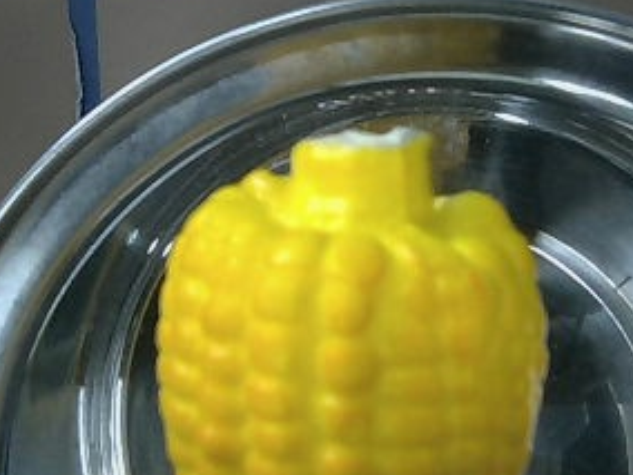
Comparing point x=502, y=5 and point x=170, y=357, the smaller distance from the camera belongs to point x=170, y=357.
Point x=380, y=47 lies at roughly 0.218 m from the camera.
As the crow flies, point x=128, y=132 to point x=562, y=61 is 0.093 m.
